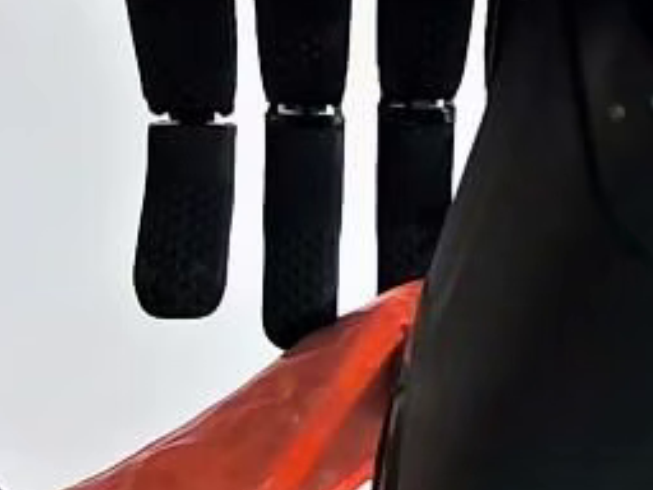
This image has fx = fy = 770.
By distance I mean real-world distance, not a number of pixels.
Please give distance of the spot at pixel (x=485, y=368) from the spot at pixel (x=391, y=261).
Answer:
roughly 8.0 cm
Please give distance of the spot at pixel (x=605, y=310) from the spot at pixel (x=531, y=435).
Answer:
roughly 1.8 cm
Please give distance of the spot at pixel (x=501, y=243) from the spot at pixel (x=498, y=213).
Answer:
roughly 0.3 cm
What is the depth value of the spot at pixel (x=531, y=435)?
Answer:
roughly 7.3 cm
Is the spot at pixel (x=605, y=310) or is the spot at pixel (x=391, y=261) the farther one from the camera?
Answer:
the spot at pixel (x=391, y=261)
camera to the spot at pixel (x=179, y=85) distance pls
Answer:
roughly 14.2 cm
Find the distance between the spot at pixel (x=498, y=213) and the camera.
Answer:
roughly 6.4 cm
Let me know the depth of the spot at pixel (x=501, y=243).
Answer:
roughly 6.5 cm
